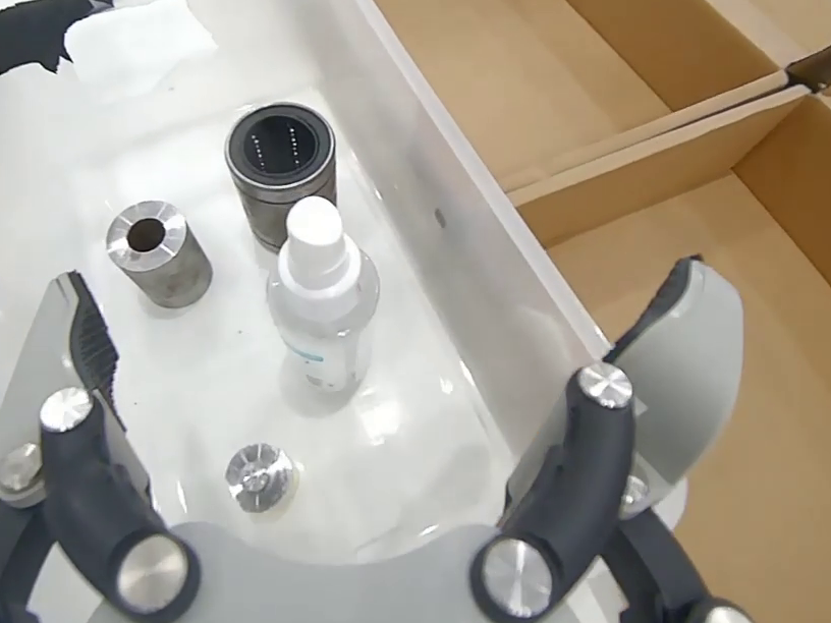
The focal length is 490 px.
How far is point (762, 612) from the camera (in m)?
0.193
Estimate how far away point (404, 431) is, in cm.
23.2
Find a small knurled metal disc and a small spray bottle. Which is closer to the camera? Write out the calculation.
Small knurled metal disc: at (263, 477), depth ≈ 18.7 cm
Small spray bottle: at (322, 305), depth ≈ 14.8 cm
Compare the depths: 14.8 < 18.7
Answer: small spray bottle
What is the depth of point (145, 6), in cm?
24.0
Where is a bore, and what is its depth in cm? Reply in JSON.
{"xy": [148, 234], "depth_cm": 22.9}
